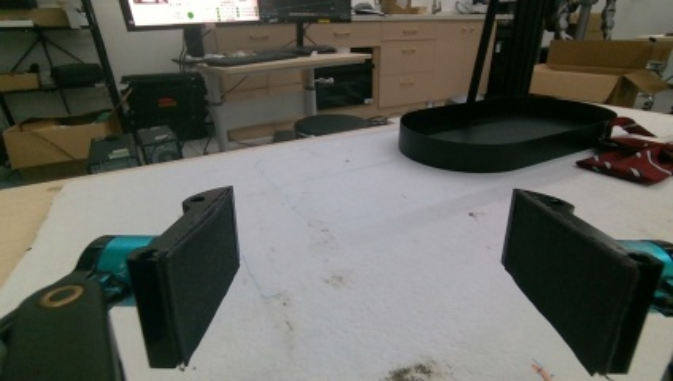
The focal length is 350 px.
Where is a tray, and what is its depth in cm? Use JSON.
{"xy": [508, 130], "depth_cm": 47.1}
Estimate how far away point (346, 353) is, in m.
0.160
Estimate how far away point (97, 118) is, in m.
2.159
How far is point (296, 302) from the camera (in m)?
0.190
